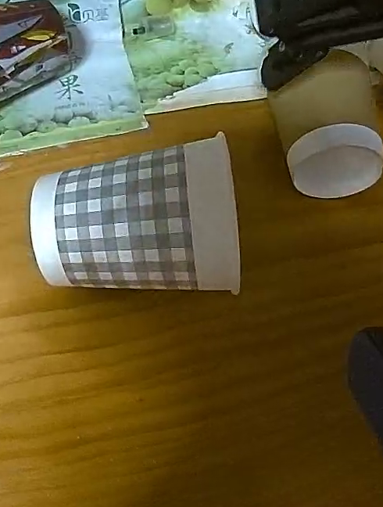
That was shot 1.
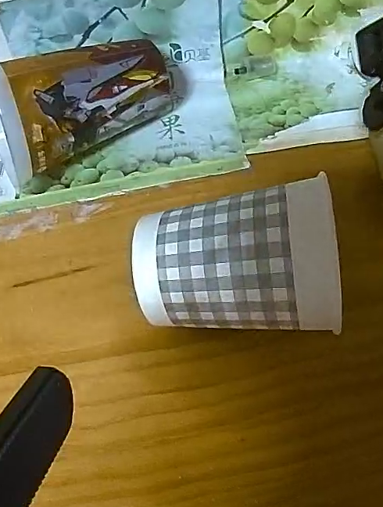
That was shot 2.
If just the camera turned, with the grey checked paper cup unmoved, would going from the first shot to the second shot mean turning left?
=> yes
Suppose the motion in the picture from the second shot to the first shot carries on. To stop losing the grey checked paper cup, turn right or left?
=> left
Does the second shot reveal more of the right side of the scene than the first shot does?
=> no
